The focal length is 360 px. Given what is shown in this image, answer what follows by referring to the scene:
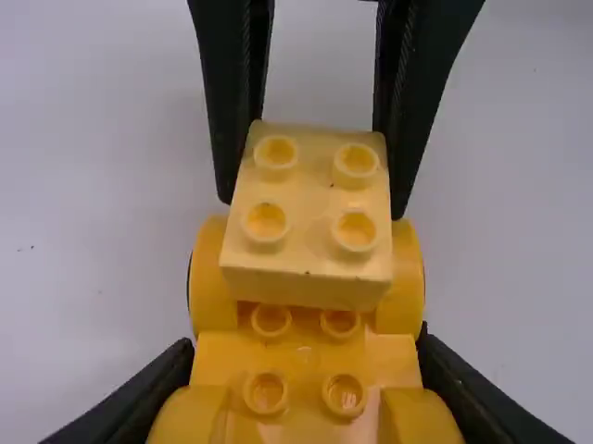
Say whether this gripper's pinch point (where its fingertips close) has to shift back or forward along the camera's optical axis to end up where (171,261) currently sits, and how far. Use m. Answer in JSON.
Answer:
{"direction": "forward", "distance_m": 0.027}

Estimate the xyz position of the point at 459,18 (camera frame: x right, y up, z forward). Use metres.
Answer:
(0.029, 0.039, 0.067)

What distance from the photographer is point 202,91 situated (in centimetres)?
18.9

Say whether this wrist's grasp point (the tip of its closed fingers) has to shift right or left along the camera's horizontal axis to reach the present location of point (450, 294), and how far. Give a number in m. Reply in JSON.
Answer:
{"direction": "right", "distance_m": 0.047}

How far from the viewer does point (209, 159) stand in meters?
0.15

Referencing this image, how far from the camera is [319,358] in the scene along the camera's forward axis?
3.09 inches

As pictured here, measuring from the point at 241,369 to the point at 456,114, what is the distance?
166 millimetres

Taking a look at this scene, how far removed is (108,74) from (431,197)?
0.592ft

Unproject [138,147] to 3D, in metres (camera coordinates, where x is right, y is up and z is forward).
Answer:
(-0.073, 0.034, 0.158)

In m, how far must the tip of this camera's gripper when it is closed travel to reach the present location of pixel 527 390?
0.06

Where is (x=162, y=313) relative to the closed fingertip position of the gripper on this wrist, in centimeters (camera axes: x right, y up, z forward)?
(-4.4, 0.8, 1.6)

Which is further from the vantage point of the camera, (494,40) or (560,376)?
(494,40)

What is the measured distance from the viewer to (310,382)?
0.08m

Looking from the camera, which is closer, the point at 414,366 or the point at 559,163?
the point at 414,366

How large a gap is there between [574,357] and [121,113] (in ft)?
0.67

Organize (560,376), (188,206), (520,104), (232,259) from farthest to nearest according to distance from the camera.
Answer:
(520,104) > (188,206) > (560,376) > (232,259)

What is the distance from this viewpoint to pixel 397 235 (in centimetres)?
8.8

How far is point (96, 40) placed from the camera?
221mm

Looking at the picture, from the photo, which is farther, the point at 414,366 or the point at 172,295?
the point at 172,295

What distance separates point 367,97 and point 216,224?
5.19 inches

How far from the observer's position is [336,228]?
0.07 m

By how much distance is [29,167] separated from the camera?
14.8cm

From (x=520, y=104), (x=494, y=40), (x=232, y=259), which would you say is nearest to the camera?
(x=232, y=259)

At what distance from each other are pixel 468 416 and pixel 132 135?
16.5cm

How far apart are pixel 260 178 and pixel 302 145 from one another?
0.042 ft

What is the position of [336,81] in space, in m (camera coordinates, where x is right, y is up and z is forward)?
(0.018, 0.079, 0.199)

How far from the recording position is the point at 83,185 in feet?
0.47
